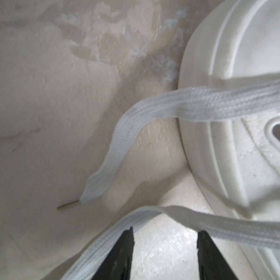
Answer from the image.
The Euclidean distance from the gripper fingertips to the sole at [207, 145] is 5.6 centimetres.
